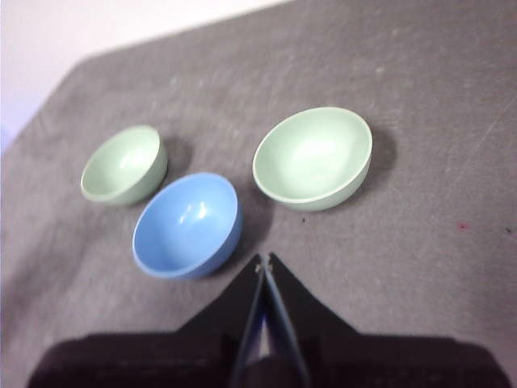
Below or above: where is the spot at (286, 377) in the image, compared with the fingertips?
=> below
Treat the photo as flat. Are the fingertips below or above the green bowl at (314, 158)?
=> below
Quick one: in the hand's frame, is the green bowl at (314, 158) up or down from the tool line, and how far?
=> 5 cm down
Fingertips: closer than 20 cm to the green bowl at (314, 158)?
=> no
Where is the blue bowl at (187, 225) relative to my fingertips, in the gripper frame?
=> 10 cm left, 14 cm down and 31 cm forward
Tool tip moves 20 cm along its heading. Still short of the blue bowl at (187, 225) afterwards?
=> yes
